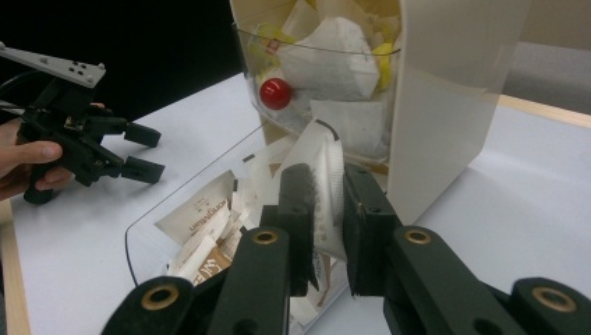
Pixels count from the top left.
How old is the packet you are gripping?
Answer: I can't tell how old the packet is from this photo.
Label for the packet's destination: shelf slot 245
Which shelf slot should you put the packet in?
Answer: The packet should go in shelf slot 245.
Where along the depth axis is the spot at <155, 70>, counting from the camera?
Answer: 0.610 metres.
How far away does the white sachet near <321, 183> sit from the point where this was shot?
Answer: 0.098 metres.
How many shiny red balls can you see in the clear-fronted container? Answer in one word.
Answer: One
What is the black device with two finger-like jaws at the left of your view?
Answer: It is a gripper, being held by a person's hand.
